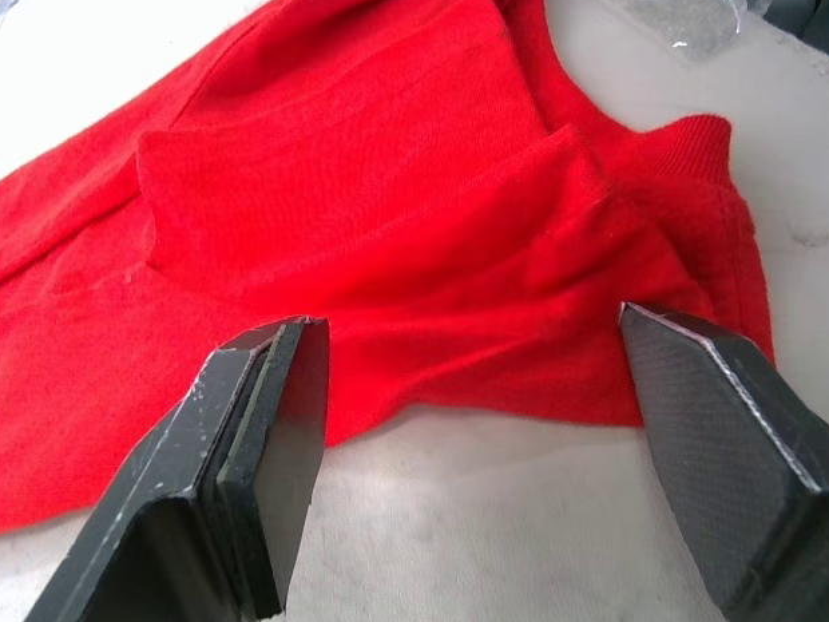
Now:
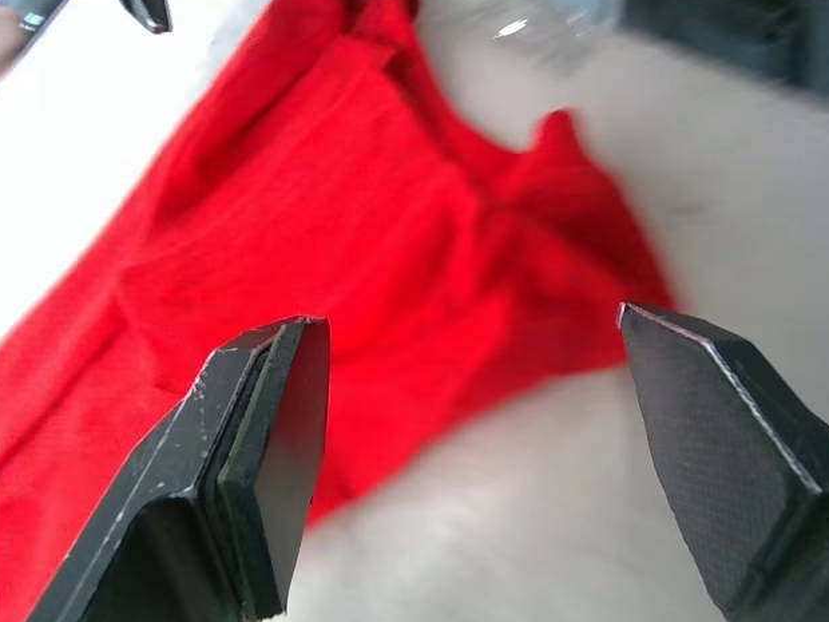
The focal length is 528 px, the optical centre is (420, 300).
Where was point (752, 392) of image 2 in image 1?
on the gripper
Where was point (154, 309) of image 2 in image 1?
[168, 185]
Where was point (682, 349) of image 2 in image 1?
on the gripper
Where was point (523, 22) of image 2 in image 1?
out of view
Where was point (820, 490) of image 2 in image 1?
on the gripper
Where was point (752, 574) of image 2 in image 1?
on the gripper
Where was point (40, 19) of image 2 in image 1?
out of view
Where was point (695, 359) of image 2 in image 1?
on the gripper
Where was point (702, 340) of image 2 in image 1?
on the gripper
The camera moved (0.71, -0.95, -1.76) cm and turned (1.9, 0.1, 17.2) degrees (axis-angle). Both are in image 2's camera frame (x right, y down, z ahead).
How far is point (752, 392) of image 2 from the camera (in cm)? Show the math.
In image 1: it moves with the camera, so can't triangulate
Depth by eye ≈ 6.4 cm
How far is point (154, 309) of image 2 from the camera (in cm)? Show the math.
In image 1: (168, 185)
Lens distortion: small
With the camera's turn undone = (168, 185) rotated by (-1.9, -0.1, -17.2) degrees = (148, 282)
Disparity in y = 282 - 309 = -27 px
Pixels from centre = 282 - 300 = -18 px
Depth = (focal length · move down - pixels from centre · move ahead) / disparity = (528 · (-0.95) - (-18) · (-1.76)) / (-27) = (-501.6 - 31.68) / (-27) = -533.28 / (-27) = 19.8 cm
